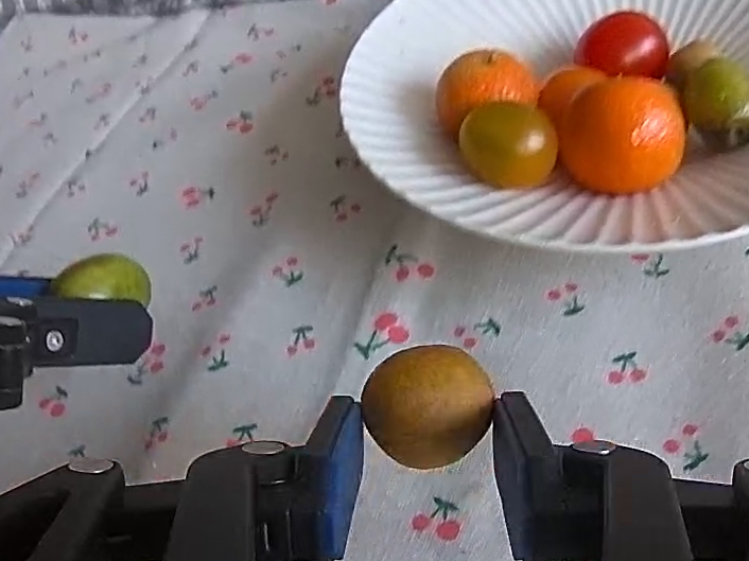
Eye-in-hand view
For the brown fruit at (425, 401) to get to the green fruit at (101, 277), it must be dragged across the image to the left.
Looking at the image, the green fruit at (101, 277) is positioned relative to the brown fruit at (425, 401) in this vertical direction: up.
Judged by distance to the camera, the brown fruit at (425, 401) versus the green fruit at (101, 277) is closer.
